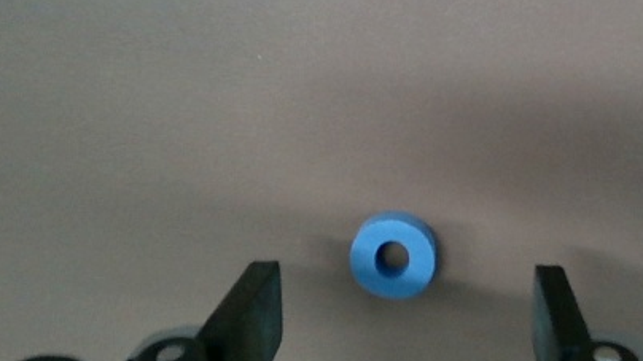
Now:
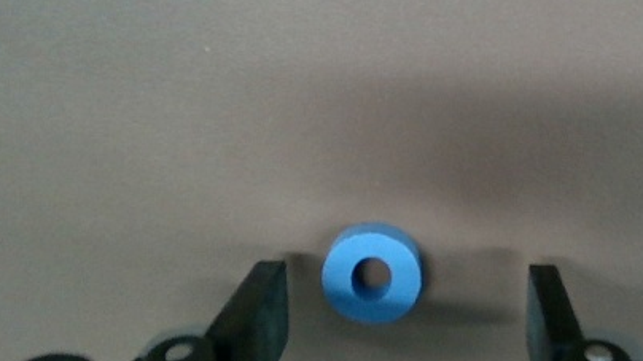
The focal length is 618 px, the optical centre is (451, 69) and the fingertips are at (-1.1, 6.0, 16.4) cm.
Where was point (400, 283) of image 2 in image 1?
[416, 264]
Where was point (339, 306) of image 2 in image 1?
[364, 282]
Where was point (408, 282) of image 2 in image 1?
[423, 263]
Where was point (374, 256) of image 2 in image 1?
[395, 241]
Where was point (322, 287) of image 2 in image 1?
[349, 265]
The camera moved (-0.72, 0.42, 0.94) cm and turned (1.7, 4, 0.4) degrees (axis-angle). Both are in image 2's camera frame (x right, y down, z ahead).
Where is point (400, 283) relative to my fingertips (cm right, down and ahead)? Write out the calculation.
Match in image 1: (416, 264)
Lens distortion: small, but there's too little parallax to triangulate reliably
Depth ≈ 15.6 cm
Right of the camera = (x - centre x) * depth / focal length = (400 - 451) * 15.6 / 618 = -1.3 cm
Down from the camera = (y - centre y) * depth / focal length = (283 - 69) * 15.6 / 618 = 5.4 cm
From the fingertips = (right, down, depth) - fingertips = (-1.3, 5.4, 15.6) - (-1.1, 6.0, 16.4) = (-0.2, -0.6, -0.8) cm
Between the fingers? yes
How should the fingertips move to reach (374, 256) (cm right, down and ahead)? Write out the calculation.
Match in image 1: (395, 241)
Lens distortion: small
Corrected for the turn = (395, 241) rotated by (-1.7, -4, -0.4) degrees = (352, 263)
Parallax in x = 352 - 374 = -22 px
Pixels from centre = 352 - 451 = -99 px
Depth = (focal length * move right - pixels from centre * move ahead) / parallax = (618 * (-0.72) - (-99) * 0.94) / (-22) = (-444.96 - (-93.06)) / (-22) = -351.9 / (-22) = 16.0 cm
Right of the camera = (x - centre x) * depth / focal length = (374 - 451) * 16.0 / 618 = -2.0 cm
Down from the camera = (y - centre y) * depth / focal length = (256 - 69) * 16.0 / 618 = 4.8 cm
From the fingertips = (right, down, depth) - fingertips = (-2.0, 4.8, 16.0) - (-1.1, 6.0, 16.4) = (-0.9, -1.2, -0.4) cm
Between the fingers? maybe
